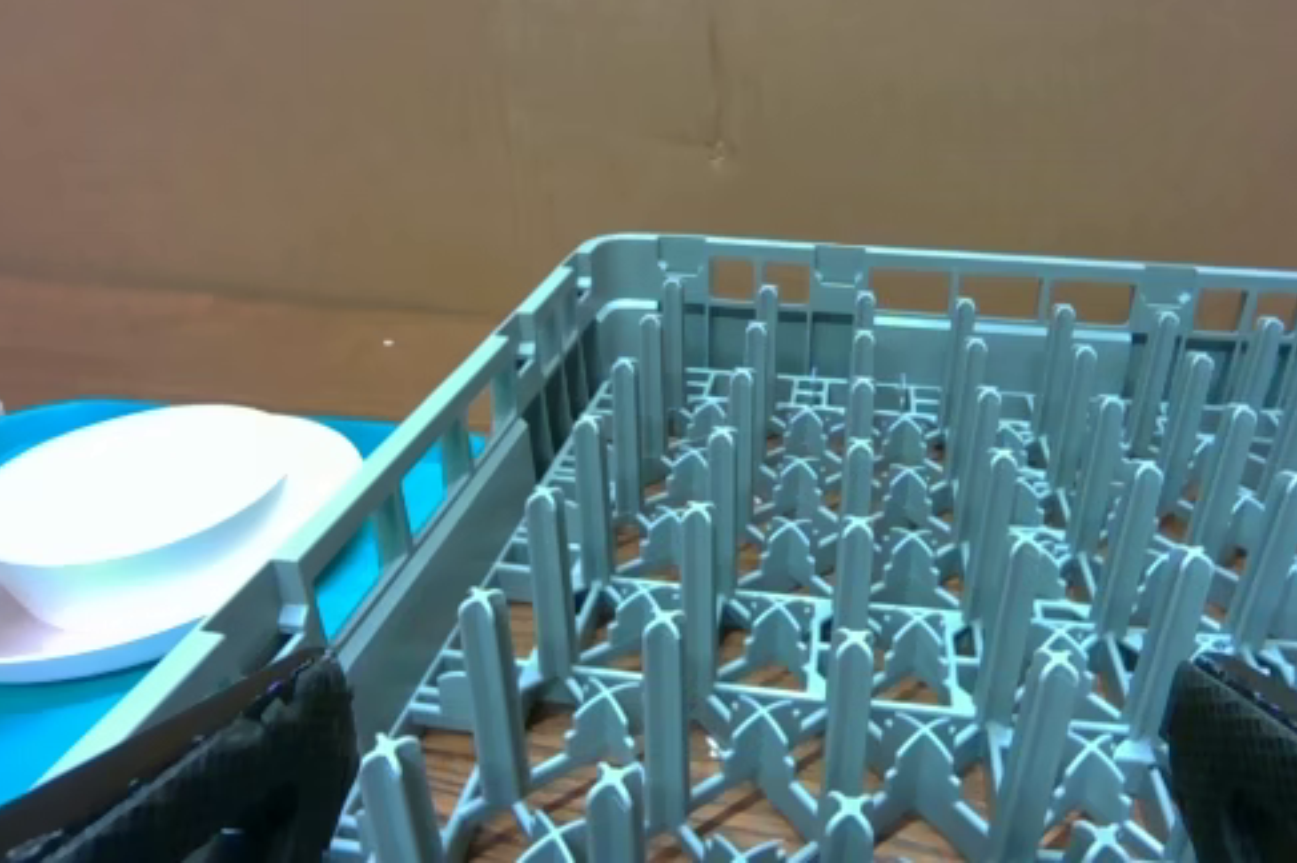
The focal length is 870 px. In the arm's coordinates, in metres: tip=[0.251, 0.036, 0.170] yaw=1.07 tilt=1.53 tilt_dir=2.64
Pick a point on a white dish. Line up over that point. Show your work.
White dish: at (129, 504)
Spot straight below the gripper: below the picture
Gap right in the picture ≈ -0.253 m
Gap up in the picture ≈ 0.216 m
Picture right, in the arm's axes = (cos(yaw), sin(yaw)) = (cos(1.07), sin(1.07)) = (0.480, 0.877)
Picture up, in the arm's axes = (-sin(yaw), cos(yaw)) = (-0.877, 0.480)
Move = gap right × picture right + gap up × picture up = -0.253 × (0.480, 0.877) + 0.216 × (-0.877, 0.480) = (-0.311, -0.118) m
Goal = tip + move = (0.251, 0.036) + (-0.311, -0.118) = (-0.060, -0.082) m
Distance to move = √((-0.311)² + (-0.118)²) = 0.333 m
Already lined up (within 0.02 m)? 0.333 ≥ 0.02, so no
